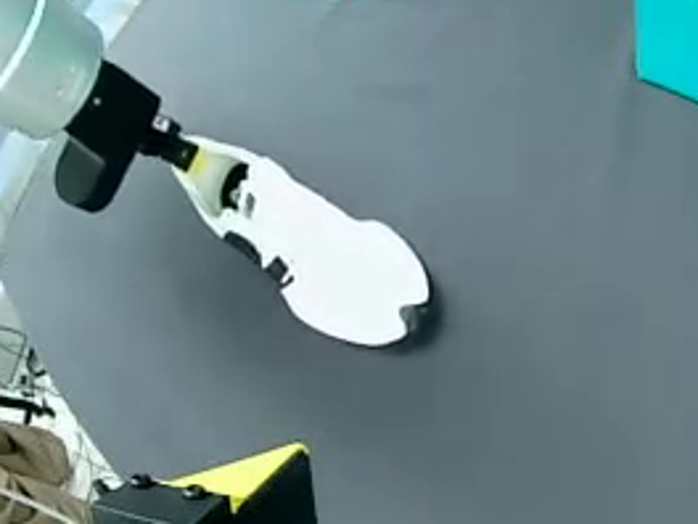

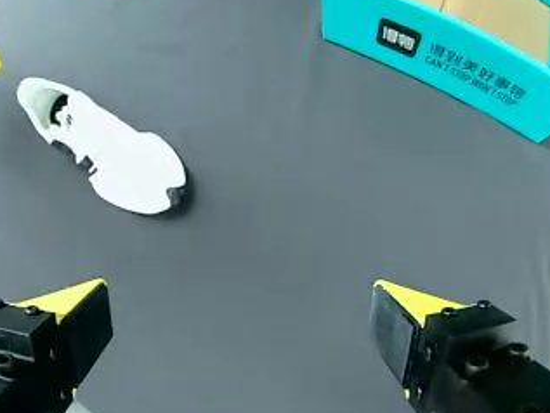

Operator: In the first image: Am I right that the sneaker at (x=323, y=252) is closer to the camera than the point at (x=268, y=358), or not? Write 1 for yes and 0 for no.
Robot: 1
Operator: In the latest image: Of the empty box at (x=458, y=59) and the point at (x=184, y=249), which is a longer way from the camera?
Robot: The point at (x=184, y=249)
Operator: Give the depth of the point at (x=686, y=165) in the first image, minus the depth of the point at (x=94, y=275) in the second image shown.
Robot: -62 mm
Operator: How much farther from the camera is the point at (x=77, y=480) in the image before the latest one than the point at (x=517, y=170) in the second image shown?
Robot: 1310 mm
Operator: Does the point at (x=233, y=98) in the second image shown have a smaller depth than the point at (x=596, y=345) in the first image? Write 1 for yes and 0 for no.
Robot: 0
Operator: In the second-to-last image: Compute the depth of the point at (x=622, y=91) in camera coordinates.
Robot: 457 mm
